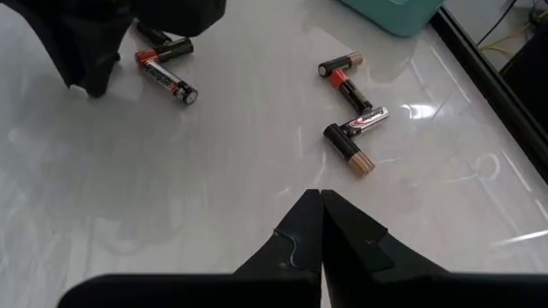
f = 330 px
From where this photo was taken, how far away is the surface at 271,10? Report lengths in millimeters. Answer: About 363 mm.
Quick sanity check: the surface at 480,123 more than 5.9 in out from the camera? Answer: Yes.
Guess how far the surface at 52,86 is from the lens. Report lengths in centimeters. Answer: About 25.6 cm.
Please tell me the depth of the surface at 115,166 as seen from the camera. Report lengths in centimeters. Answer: About 22.8 cm.
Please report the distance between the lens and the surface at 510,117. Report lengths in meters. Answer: About 0.320 m.
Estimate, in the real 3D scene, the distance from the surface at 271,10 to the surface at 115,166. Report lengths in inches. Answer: About 9.4 in.
